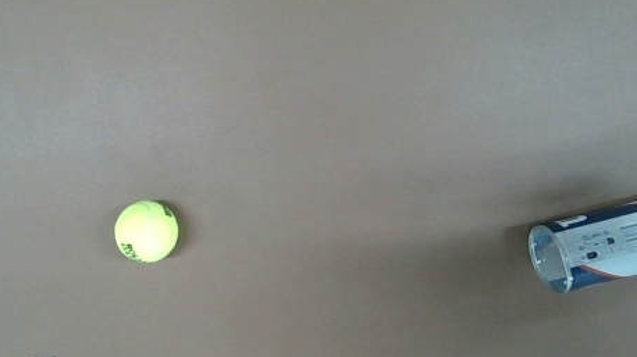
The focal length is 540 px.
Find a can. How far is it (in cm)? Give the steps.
Location: (616, 256)
Endpoints: (607, 207), (625, 277)
Apparent span = √((625 - 607)² + (277 - 207)²) = 72 px
True span ≈ 7.5 cm
Depth = focal length × true span / apparent span = 540 × 7.5 / 72 = 56.2 cm
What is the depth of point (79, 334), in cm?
64.6
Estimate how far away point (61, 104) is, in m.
0.621
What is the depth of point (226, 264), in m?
0.632
